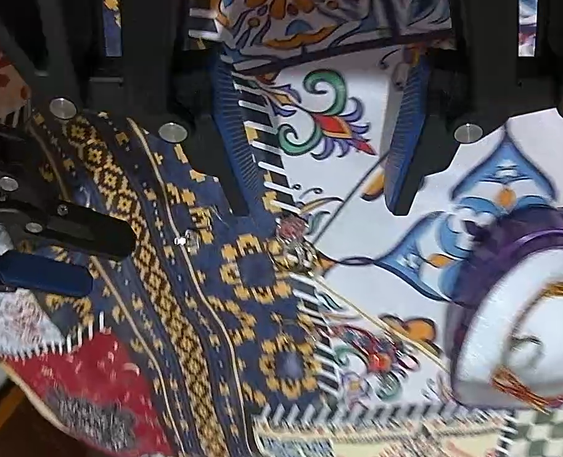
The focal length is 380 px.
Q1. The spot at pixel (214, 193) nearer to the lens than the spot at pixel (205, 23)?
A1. no

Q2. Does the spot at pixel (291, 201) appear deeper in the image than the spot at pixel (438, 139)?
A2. yes

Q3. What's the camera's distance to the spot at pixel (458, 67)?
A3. 6.6 cm

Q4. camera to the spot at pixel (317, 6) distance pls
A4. 12.5 cm

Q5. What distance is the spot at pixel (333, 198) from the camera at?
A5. 17.1 cm

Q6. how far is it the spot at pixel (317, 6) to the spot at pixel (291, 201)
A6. 9.0 cm

